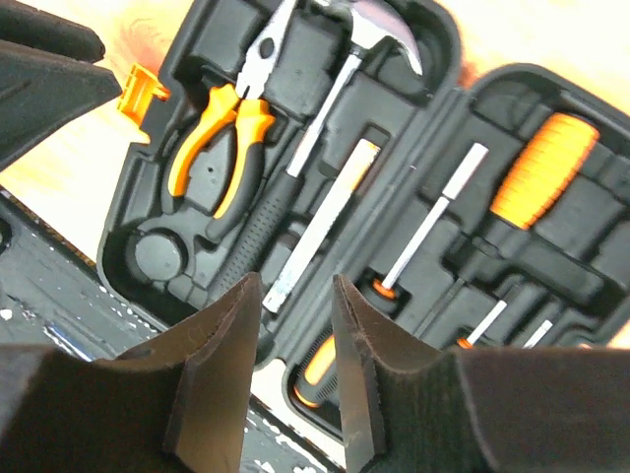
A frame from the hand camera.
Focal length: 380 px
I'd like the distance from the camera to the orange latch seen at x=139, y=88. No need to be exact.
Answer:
around 10in
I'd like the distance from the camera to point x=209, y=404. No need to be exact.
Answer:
around 3in
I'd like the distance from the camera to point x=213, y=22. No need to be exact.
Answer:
around 8in
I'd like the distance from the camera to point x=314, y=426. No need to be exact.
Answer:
around 10in
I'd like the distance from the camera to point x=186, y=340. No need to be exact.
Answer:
around 3in
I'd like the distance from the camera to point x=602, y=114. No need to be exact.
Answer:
around 8in
